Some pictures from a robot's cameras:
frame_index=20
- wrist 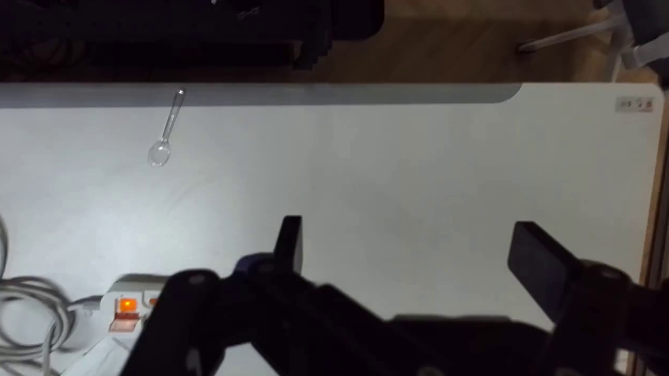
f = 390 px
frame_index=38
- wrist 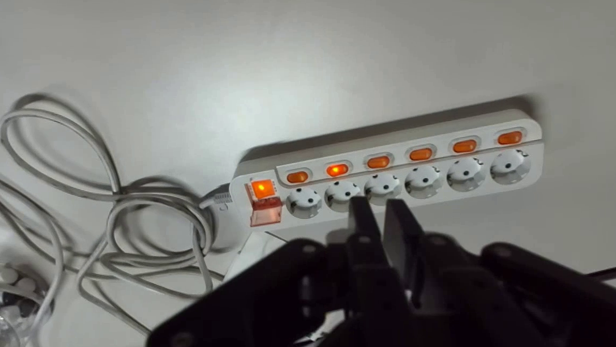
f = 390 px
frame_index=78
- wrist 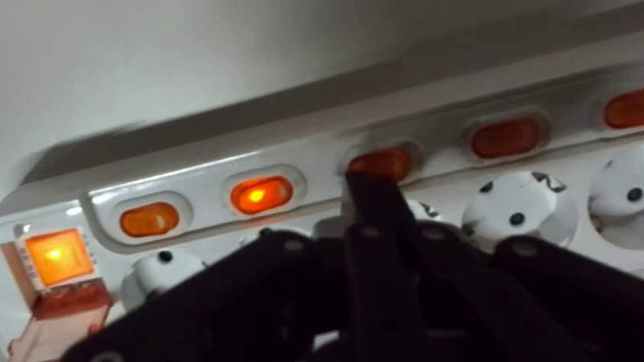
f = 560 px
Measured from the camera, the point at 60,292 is 209 millimeters away.
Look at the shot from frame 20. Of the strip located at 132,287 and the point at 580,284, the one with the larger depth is the strip located at 132,287.
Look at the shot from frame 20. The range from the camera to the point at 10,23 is 582 millimeters.
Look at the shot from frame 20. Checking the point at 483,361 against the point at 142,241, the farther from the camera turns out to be the point at 142,241.
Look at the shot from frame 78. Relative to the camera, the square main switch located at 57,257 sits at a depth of 202 millimeters.
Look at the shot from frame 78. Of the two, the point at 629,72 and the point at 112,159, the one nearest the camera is the point at 629,72.
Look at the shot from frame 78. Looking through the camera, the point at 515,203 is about 211 millimeters away.
